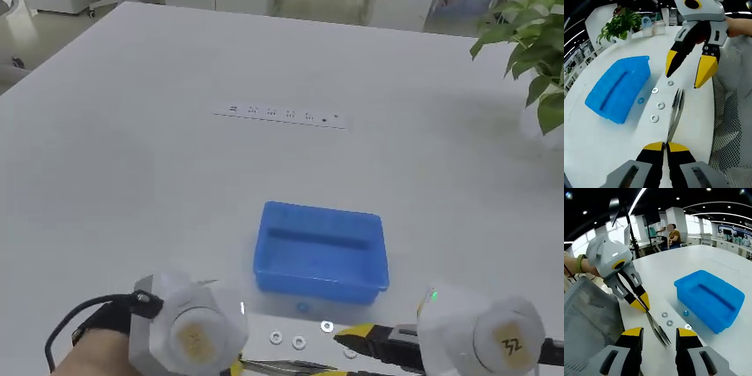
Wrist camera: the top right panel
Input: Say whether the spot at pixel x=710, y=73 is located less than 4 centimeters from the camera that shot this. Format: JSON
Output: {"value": false}
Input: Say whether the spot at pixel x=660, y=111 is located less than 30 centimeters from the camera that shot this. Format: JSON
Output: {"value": true}
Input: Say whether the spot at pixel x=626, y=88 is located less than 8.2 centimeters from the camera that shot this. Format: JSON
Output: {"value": false}
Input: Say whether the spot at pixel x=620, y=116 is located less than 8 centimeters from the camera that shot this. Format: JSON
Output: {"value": false}
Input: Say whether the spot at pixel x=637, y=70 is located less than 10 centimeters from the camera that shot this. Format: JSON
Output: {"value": false}
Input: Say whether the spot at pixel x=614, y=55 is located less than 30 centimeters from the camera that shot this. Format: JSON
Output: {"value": false}
